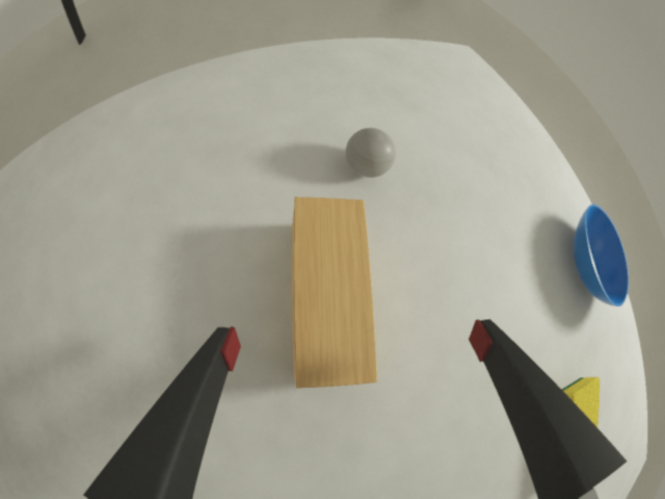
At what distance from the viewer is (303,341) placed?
13.1 centimetres

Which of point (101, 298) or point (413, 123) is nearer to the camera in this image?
point (101, 298)

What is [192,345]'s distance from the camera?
155 millimetres

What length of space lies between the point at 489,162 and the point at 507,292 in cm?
14.4

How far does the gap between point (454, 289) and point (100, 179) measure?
0.318m

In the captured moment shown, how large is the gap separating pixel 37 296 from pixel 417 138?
383 mm

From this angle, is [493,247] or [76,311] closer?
[76,311]

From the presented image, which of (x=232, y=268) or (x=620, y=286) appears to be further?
(x=620, y=286)

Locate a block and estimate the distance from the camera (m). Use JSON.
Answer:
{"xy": [331, 294], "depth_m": 0.141}

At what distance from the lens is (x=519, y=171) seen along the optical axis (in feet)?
0.873

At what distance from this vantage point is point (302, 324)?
0.134 metres

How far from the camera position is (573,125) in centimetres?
164.6

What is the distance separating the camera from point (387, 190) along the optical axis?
21.8cm

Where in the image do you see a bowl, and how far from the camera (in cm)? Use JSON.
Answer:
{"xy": [603, 257], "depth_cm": 24.3}

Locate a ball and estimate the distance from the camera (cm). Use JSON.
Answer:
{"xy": [370, 152], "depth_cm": 18.5}

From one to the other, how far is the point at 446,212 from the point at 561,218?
0.629 ft

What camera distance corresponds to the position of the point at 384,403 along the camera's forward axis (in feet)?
0.536

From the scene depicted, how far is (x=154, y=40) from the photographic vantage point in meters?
1.108

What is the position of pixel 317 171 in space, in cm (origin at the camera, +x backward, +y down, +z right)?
(-21.3, -6.3, -1.2)

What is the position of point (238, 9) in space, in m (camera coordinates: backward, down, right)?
(-1.313, -1.661, -0.652)
